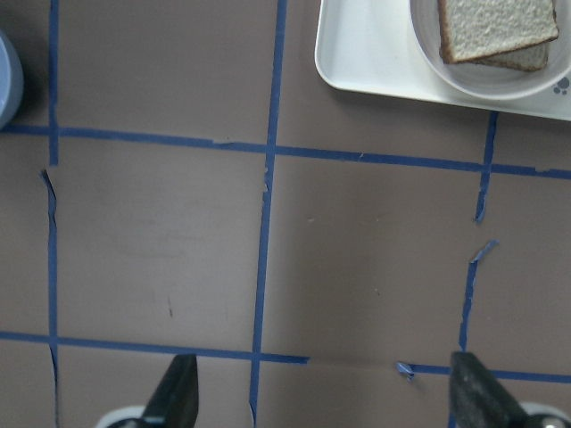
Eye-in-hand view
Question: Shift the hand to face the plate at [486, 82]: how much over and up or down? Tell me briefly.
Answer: Shift 19.8 cm right and 16.7 cm up.

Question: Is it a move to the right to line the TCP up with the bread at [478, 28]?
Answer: Yes

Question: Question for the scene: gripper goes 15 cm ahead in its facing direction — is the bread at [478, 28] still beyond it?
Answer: Yes

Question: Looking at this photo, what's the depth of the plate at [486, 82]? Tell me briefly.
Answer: Roughly 44.3 cm from the viewpoint.

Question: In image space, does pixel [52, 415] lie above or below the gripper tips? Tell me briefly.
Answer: In the camera image, pixel [52, 415] is below the gripper tips.

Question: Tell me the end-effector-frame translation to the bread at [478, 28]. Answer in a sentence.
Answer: It's 17.4 cm right, 21.3 cm up and 27.5 cm forward in the gripper's frame.

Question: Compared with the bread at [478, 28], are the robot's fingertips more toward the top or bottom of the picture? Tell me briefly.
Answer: The robot's fingertips are nearer the bottom of the picture than the bread at [478, 28].

